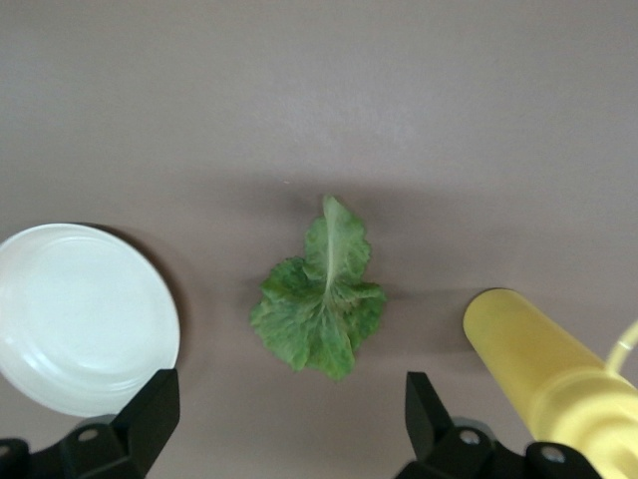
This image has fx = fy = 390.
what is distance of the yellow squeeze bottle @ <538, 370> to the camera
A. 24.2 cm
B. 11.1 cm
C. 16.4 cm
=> A
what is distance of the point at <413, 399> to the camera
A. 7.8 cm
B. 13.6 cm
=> B
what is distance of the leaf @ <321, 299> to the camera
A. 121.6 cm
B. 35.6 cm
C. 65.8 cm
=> B
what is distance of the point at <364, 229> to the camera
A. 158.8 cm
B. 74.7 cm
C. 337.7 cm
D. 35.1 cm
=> D
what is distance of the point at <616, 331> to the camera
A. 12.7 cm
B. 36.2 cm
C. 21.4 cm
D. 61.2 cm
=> B
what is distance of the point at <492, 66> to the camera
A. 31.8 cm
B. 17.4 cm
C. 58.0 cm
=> A
